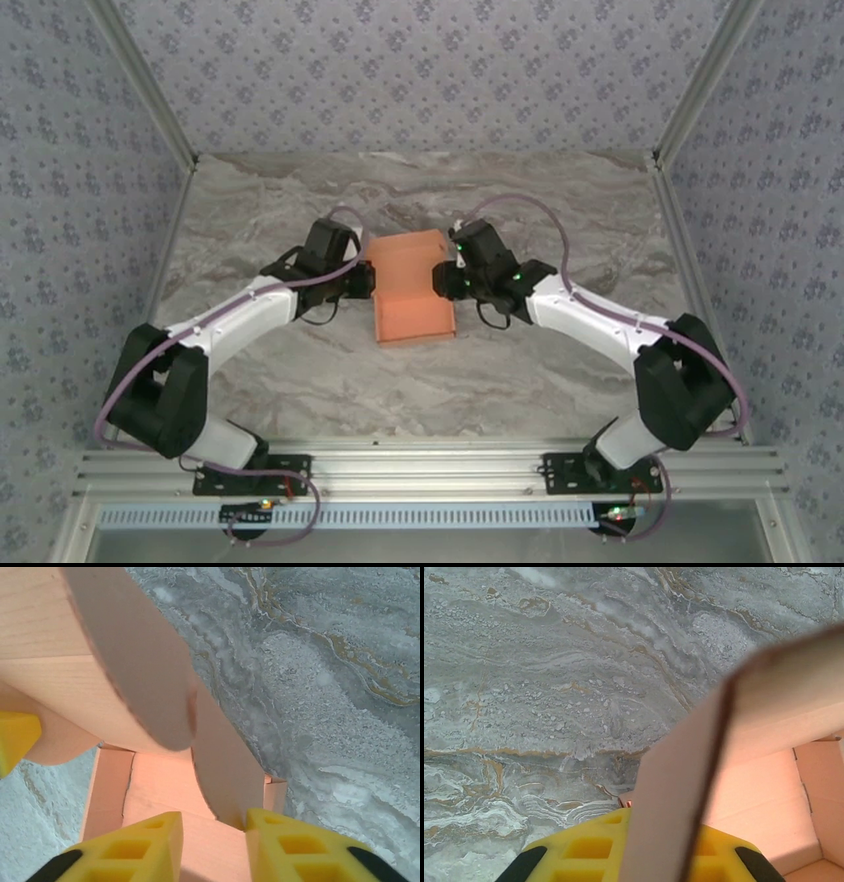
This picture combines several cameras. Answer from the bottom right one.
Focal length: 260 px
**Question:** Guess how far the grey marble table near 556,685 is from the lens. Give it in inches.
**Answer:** 7.4 in

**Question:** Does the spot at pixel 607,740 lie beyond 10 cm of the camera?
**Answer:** yes

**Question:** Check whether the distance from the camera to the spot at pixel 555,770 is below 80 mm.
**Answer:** no

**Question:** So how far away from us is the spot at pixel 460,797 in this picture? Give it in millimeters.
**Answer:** 160 mm

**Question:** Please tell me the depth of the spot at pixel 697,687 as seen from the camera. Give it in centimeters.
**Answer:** 22.2 cm

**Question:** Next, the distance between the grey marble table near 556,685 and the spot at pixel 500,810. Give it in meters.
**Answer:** 0.092 m

